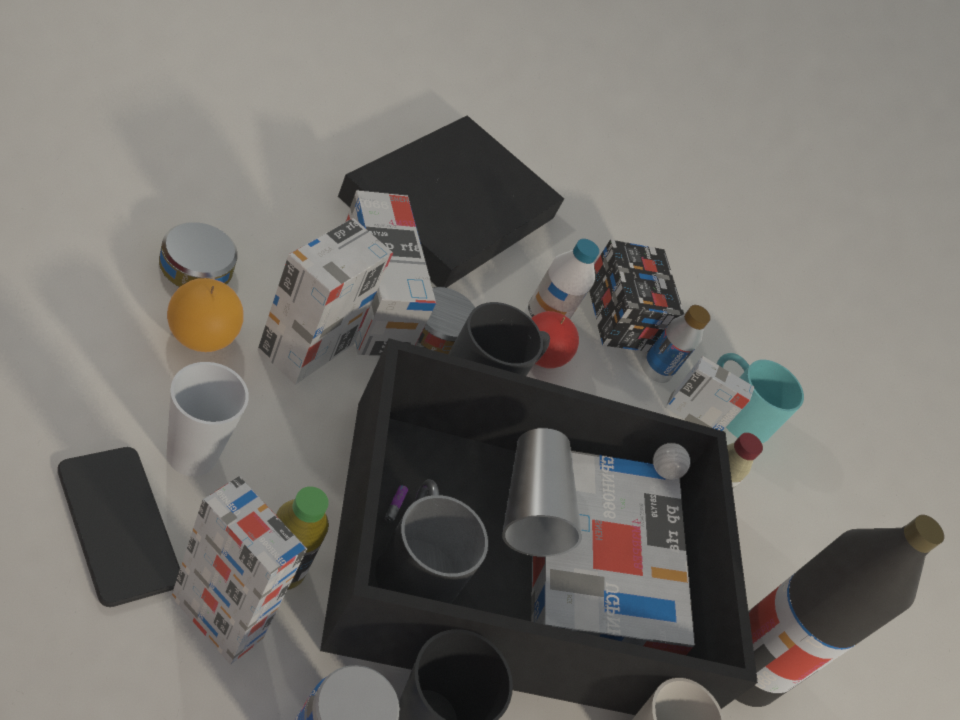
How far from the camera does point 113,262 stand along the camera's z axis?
1.21m

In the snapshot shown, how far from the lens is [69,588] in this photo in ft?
3.18

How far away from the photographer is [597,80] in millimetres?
1811

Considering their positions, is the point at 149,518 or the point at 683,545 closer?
the point at 149,518

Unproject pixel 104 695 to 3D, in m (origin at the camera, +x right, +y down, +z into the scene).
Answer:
(-0.323, 0.288, 0.924)

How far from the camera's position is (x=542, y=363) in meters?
1.32

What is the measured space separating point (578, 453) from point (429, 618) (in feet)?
1.01

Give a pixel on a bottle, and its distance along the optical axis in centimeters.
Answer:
[675, 344], 135.8 centimeters

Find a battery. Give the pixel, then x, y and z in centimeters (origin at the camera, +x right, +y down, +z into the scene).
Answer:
(396, 503), at (-8.8, 15.1, 113.3)

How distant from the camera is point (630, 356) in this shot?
142.1 centimetres

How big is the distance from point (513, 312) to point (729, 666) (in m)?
0.45

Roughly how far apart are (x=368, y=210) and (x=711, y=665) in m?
0.63

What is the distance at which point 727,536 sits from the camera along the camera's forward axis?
44.48 inches

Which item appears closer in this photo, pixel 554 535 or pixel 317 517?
pixel 317 517

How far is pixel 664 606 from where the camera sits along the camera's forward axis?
3.574 feet

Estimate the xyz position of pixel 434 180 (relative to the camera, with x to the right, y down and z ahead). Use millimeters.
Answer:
(-61, -239, 1434)

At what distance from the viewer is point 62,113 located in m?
1.33

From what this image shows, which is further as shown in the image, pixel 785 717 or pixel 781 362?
pixel 781 362

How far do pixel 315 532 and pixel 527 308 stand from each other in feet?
1.68
